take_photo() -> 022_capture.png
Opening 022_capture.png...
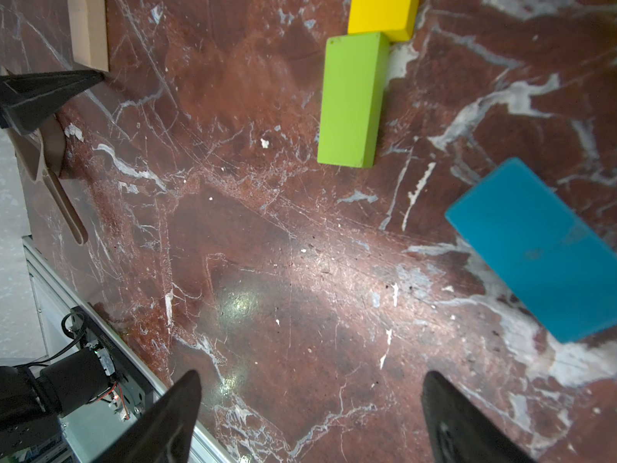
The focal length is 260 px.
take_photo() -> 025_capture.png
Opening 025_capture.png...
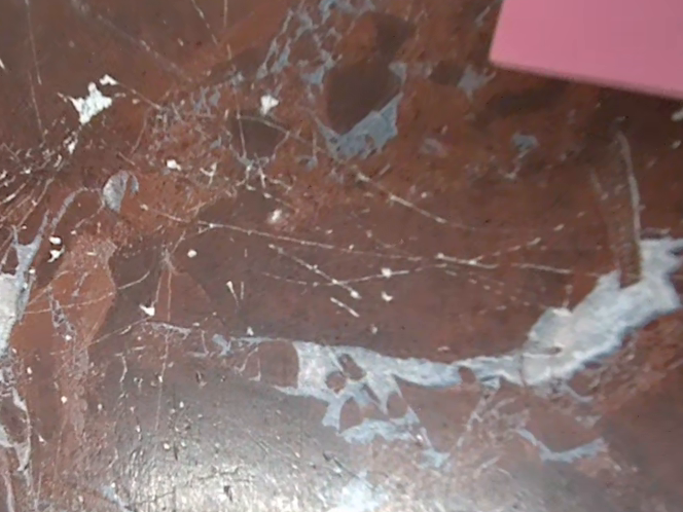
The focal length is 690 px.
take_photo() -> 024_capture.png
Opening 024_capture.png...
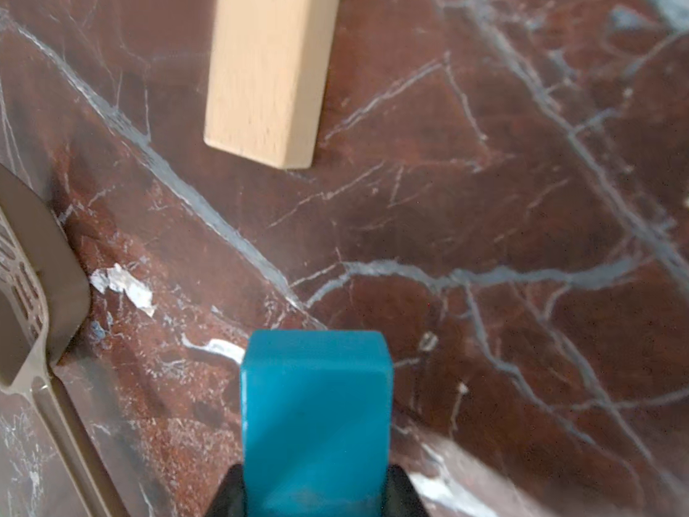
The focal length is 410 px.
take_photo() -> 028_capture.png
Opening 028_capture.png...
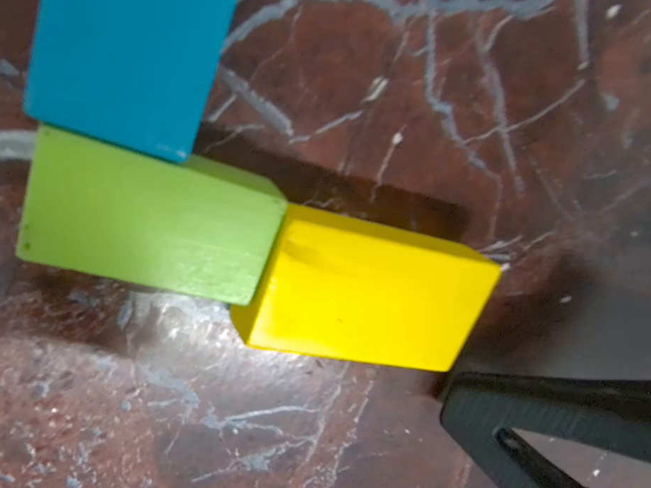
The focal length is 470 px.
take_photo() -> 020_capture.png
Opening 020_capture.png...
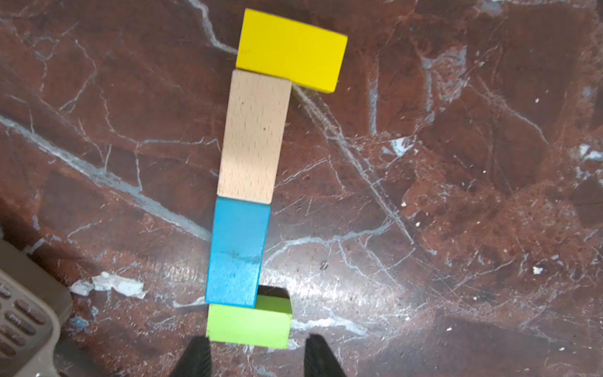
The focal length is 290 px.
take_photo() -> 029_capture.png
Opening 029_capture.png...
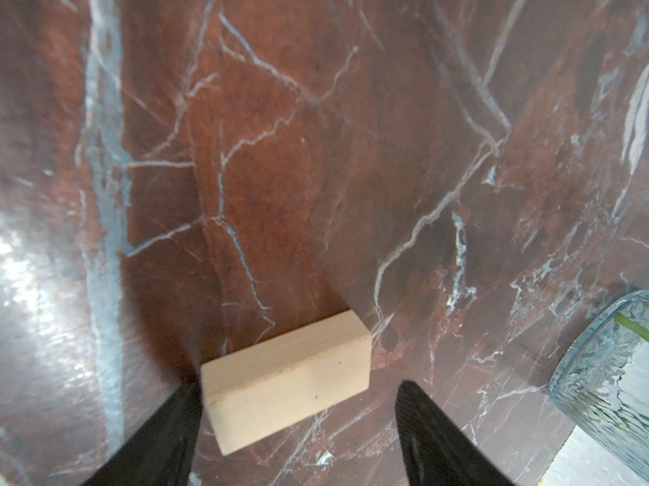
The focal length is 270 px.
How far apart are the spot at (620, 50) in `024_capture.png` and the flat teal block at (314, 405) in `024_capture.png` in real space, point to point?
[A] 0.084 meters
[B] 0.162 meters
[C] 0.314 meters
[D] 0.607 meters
[A]
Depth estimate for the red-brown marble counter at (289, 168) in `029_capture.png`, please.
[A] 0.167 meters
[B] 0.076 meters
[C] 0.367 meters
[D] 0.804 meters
[B]
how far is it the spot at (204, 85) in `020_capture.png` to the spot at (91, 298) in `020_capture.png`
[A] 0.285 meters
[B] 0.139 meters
[B]
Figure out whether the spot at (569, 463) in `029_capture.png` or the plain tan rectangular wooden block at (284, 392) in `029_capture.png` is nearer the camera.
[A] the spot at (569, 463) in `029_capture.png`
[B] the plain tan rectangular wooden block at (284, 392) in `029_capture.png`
[B]
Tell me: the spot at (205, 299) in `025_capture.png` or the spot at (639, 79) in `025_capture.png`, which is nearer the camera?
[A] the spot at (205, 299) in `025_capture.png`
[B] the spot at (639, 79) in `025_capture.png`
[B]
